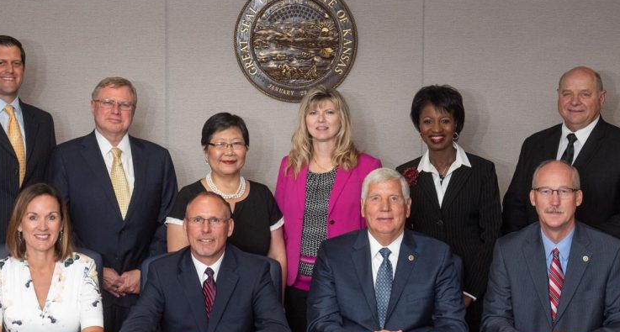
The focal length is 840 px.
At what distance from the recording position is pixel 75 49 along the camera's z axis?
5.14 metres

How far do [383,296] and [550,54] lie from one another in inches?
97.8

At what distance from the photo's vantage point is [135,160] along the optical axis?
4158 mm

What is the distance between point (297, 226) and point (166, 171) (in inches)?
29.1

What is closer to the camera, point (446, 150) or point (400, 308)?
point (400, 308)

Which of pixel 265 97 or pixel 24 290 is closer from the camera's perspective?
pixel 24 290

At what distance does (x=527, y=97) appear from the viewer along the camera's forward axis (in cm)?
527

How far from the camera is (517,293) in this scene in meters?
3.44

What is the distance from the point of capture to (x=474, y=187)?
4.15 meters

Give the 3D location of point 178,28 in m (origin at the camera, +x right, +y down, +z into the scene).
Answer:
(-0.82, -0.86, 5.19)

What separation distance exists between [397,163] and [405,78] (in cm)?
54

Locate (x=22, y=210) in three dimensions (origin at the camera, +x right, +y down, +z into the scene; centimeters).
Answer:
(-117, 18, 337)

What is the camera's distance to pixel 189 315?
3370 mm

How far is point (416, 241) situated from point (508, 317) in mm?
479

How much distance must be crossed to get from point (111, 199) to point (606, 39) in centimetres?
319

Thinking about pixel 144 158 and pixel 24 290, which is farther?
pixel 144 158

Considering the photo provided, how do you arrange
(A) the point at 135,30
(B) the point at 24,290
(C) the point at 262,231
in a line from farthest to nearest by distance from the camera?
(A) the point at 135,30, (C) the point at 262,231, (B) the point at 24,290

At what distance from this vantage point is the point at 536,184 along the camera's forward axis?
140 inches

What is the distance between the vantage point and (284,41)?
520 cm

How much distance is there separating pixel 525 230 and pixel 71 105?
9.63 ft

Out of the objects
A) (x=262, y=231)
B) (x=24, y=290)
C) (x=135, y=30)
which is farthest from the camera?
(x=135, y=30)

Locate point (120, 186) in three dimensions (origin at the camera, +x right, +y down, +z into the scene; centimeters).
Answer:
(-93, 10, 411)

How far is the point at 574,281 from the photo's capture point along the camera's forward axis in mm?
3396
